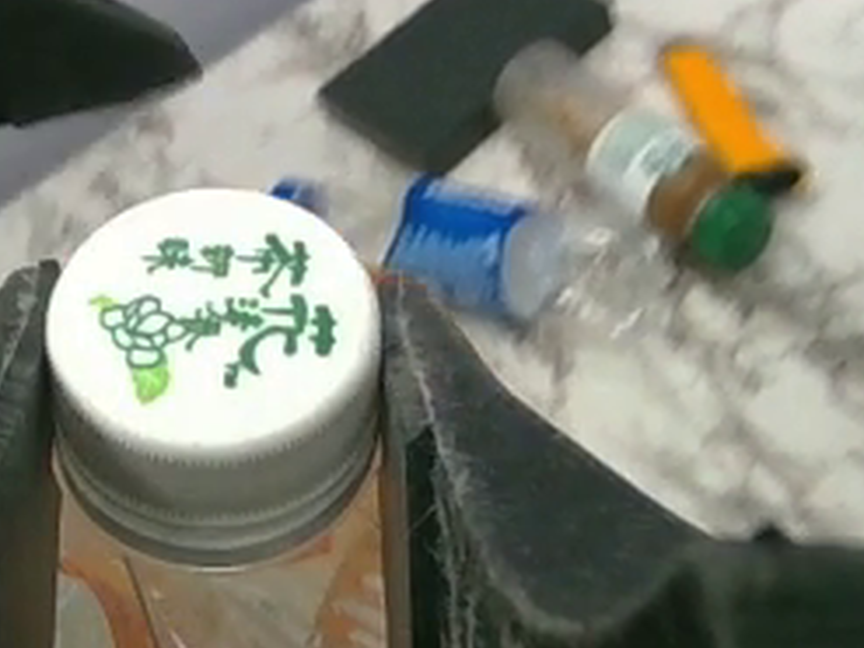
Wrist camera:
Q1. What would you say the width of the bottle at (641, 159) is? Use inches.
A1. Maybe 2.1 inches.

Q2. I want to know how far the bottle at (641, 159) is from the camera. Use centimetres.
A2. That's 68.9 centimetres.

